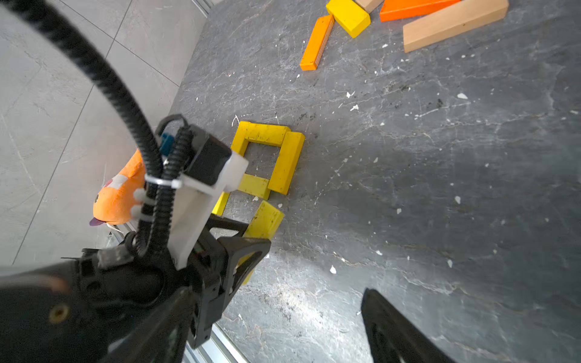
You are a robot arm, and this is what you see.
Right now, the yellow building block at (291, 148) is 9 in from the gripper tips.
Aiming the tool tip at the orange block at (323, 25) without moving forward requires 3 in to the right and 6 in up.
